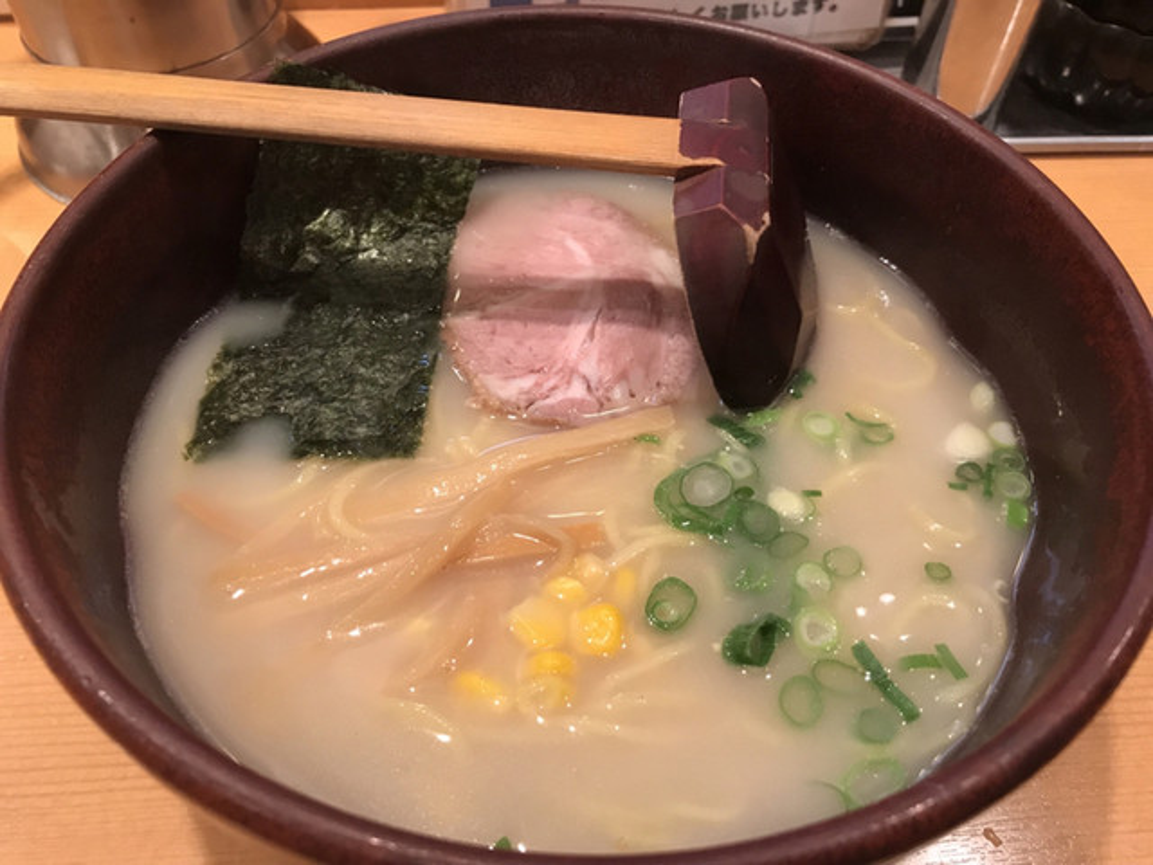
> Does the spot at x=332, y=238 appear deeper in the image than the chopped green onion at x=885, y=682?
Yep.
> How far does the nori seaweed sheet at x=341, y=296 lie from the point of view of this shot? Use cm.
34.9 centimeters.
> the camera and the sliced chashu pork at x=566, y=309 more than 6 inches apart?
Yep.
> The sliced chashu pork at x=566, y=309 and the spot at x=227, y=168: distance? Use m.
0.082 meters.
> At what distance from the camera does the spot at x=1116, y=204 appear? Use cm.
39.9 centimeters.
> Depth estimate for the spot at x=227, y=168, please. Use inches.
13.1 inches.
